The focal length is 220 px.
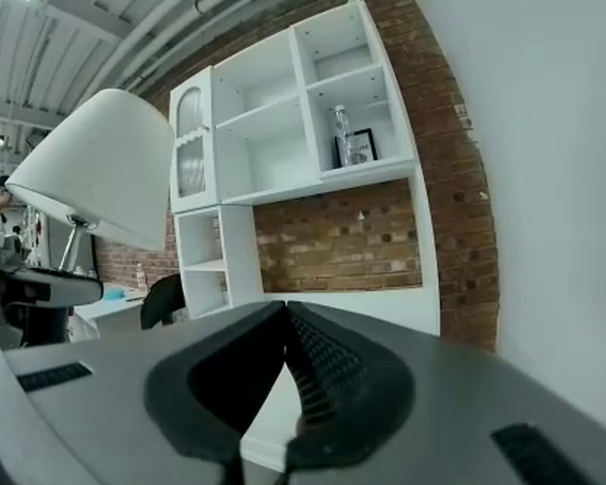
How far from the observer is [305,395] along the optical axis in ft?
0.33

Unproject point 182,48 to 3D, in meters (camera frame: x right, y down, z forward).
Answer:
(-0.900, -1.404, 1.102)

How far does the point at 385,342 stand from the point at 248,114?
0.84 meters

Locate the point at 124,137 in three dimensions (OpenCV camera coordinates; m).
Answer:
(-0.195, -0.106, 0.179)

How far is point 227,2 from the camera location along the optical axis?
810 mm

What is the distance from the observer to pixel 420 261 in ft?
2.81

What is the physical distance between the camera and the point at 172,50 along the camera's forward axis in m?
1.04

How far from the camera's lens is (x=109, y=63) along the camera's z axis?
945 millimetres

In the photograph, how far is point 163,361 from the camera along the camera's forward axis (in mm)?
59

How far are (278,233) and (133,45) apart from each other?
166.5 cm

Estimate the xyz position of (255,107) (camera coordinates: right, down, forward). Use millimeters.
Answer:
(-235, -669, 945)

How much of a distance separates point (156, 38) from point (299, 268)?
5.780 feet

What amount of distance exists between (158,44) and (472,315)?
2.37 meters

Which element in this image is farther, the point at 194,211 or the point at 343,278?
the point at 343,278

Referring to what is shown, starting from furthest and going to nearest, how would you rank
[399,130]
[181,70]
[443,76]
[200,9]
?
[181,70] > [200,9] > [443,76] > [399,130]

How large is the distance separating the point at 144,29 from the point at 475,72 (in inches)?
71.88

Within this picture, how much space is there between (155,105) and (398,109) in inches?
73.29

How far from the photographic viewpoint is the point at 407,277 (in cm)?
88.4

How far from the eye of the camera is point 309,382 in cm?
9.7

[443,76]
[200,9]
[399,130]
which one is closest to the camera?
[399,130]

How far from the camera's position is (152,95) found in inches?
53.85

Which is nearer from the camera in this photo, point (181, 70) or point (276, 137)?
point (276, 137)
